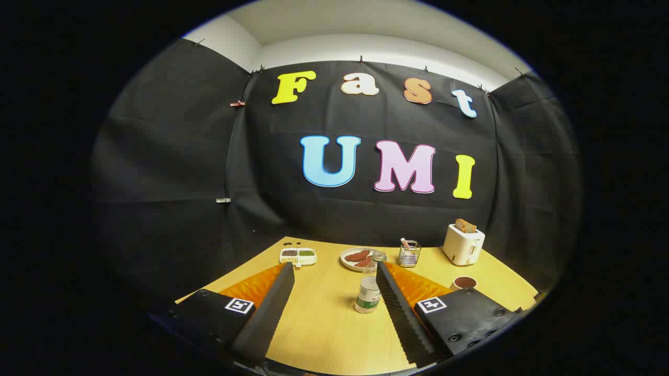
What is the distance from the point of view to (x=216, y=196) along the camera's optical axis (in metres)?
0.79

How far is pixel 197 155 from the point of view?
0.64 metres

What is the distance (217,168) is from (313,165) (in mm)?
563

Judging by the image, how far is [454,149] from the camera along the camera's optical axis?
859 mm

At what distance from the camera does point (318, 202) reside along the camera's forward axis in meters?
0.90

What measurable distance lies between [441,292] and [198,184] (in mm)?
1001

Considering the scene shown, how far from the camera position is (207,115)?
0.64m

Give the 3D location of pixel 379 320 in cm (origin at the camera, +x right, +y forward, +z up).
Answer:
(10.0, 30.0, -35.6)

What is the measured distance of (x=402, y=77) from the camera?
2.772 feet

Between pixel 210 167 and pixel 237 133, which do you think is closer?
pixel 210 167

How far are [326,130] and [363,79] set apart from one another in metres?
0.50

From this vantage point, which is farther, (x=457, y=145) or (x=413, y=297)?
(x=457, y=145)

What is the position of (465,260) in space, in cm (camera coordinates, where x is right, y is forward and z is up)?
(53.4, 52.5, -32.1)

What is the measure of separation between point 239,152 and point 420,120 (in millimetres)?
1113

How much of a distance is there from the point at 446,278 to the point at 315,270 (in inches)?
19.70

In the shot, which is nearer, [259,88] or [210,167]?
[210,167]

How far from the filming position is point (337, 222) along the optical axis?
902 mm

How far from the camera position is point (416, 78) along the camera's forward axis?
0.84 meters

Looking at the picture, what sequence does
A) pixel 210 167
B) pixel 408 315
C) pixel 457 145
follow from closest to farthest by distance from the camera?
1. pixel 408 315
2. pixel 210 167
3. pixel 457 145

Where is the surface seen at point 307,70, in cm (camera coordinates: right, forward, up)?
(-22.4, 87.2, 99.2)

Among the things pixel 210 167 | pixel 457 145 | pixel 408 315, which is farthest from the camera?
pixel 457 145

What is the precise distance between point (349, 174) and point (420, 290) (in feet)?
2.68

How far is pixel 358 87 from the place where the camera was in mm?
872
